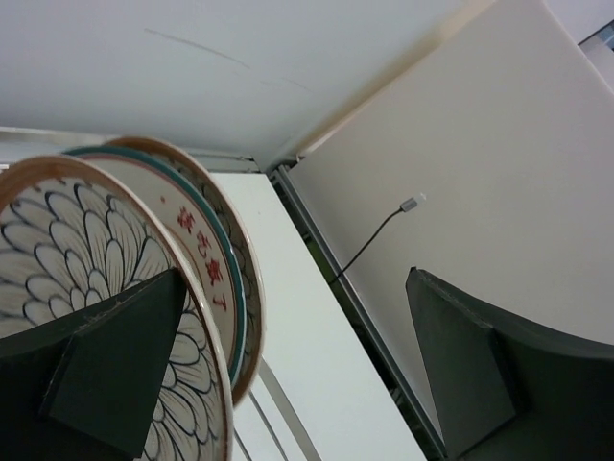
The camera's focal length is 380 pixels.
What distance is point 547,383 from the camera at?
Answer: 62 millimeters
quick check: point 118,420 or point 250,285 closer to cam?
Answer: point 118,420
What's the z-distance of point 246,270 from the camera?
Answer: 216 millimeters
For this image, determine the depth of point 475,252.
Answer: 763 millimeters
Depth reading at point 351,430?
Answer: 523 millimeters
Does point 95,323 sit beyond the 140 millimeters mark from the camera? (yes/no)
Answer: no
Measure point 118,420 to point 351,430, straight line.
Answer: 496 millimeters
